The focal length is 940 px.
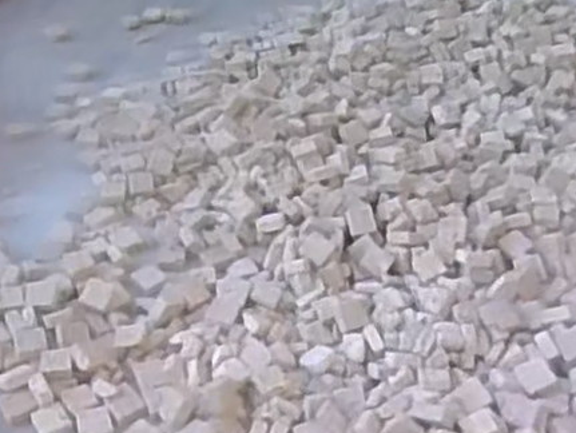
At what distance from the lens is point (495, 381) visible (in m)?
0.464

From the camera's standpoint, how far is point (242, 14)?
0.792 metres

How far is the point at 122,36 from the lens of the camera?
0.742 m

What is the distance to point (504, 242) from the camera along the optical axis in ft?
1.748

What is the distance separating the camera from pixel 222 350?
1.562 feet

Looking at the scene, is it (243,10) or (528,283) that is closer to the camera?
(528,283)

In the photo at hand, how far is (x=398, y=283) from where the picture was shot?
518 millimetres

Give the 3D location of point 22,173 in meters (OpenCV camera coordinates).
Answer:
(-0.167, -0.027, 0.589)

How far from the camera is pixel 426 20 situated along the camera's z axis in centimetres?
72.3

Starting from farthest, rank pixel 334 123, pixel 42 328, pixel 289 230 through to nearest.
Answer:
pixel 334 123
pixel 289 230
pixel 42 328

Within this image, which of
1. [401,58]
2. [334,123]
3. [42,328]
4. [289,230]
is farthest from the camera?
[401,58]

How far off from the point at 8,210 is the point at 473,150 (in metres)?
0.291

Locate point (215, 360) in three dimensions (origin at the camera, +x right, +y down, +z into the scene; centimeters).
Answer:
(-3.6, 7.1, 47.1)

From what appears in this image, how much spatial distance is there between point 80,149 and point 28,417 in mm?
215

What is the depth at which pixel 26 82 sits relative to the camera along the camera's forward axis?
677 mm

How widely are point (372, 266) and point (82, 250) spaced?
0.164 meters

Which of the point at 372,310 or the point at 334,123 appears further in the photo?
the point at 334,123

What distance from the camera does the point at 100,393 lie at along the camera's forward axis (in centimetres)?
45.7

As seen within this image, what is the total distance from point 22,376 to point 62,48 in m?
0.335

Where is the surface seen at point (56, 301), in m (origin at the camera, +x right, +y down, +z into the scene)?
(-0.121, 0.044, 0.492)

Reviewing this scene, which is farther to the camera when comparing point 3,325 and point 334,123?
point 334,123

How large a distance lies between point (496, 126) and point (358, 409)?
0.246 metres

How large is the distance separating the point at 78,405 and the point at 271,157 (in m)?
0.203
